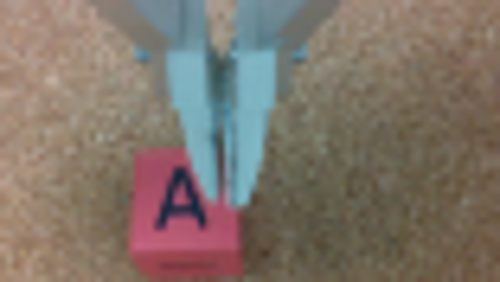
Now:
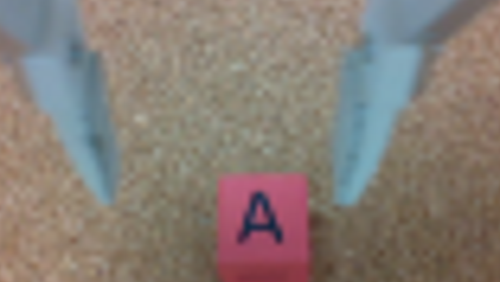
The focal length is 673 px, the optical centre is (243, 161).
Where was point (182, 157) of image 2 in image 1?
[101, 126]
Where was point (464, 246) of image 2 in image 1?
[418, 225]
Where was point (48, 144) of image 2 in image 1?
out of view
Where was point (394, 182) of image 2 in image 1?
[341, 152]
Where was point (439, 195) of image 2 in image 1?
[391, 166]
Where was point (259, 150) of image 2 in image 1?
hidden
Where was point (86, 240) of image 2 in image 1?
out of view
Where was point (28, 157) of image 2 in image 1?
out of view
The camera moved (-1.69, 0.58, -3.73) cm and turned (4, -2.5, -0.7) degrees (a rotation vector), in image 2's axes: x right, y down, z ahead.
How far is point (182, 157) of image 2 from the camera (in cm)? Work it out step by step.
Same point in image 1: (101, 126)
Lens distortion: small
Without the rotation = (101, 126) rotated by (-4, 2.5, 0.7) degrees = (132, 172)
Parallax in x = 132 - 182 = -50 px
Pixels from centre = 132 - 243 = -111 px
Depth = (focal length · move right - pixels from centre · move ahead) / parallax = (673 · (-1.69) - (-111) · (-3.73)) / (-50) = (-1137.37 - 414.03) / (-50) = -1551.4 / (-50) = 31.0 cm
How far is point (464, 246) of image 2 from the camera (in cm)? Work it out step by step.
Same point in image 1: (418, 225)
Lens distortion: small
Without the rotation = (418, 225) rotated by (-4, 2.5, 0.7) degrees = (450, 276)
Parallax in y = 276 - 246 = 30 px
Pixels from centre = 276 - 161 = 115 px
Depth = (focal length · move down - pixels from centre · move ahead) / parallax = (673 · 0.58 - 115 · (-3.73)) / 30 = (390.34 - (-428.95)) / 30 = 819.29 / 30 = 27.3 cm
